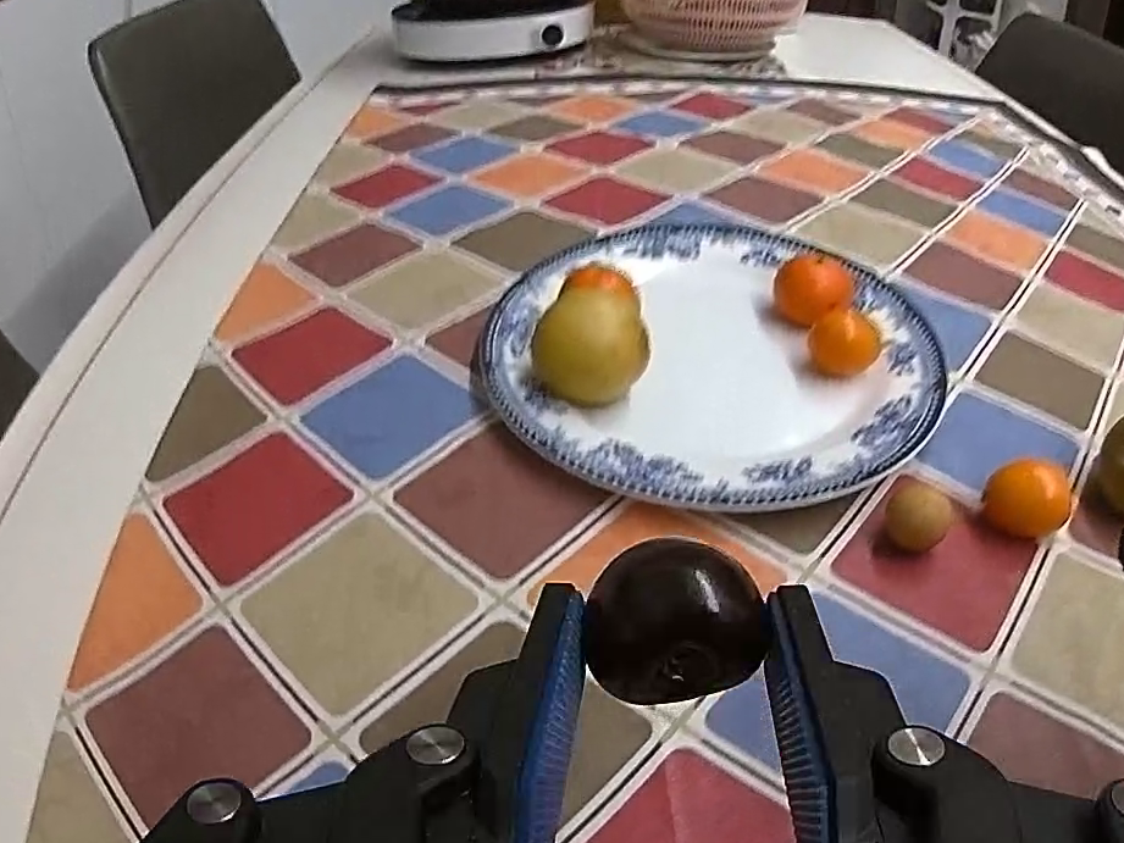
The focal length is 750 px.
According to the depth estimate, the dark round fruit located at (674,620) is 10.3 centimeters from the camera.
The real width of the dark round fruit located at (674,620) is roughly 2.7 centimeters.
